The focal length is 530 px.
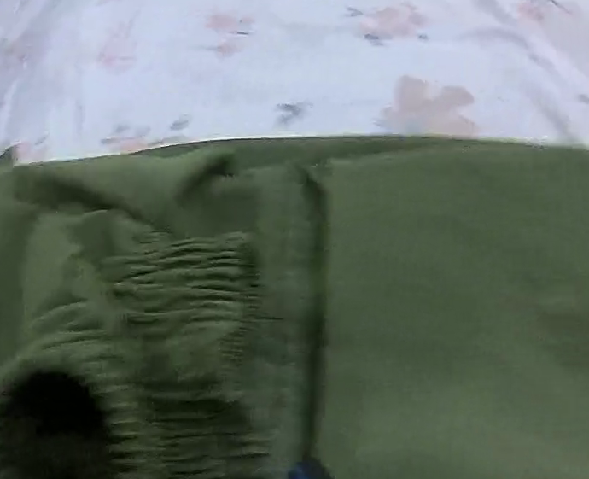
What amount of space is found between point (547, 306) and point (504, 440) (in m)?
0.048

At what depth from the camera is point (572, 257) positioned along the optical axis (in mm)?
170

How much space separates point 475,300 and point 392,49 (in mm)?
161

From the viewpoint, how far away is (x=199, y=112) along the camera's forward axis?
28.1cm

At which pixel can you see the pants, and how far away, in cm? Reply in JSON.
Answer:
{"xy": [494, 321], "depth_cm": 16.8}

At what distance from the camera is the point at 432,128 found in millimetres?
247

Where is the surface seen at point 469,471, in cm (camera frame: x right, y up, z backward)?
(5.6, -6.4, -14.1)

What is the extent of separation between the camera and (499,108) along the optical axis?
0.798 ft

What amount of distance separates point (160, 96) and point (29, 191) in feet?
0.323

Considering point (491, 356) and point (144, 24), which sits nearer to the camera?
point (491, 356)

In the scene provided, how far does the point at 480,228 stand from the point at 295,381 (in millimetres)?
85

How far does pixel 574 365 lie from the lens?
0.506 feet

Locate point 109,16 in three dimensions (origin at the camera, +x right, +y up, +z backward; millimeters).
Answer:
(-123, 170, -351)

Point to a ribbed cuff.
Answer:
(153, 432)

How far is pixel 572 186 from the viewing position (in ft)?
0.586

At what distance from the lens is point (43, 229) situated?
0.187 metres

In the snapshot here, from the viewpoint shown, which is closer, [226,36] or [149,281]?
[149,281]

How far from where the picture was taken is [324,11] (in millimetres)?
304
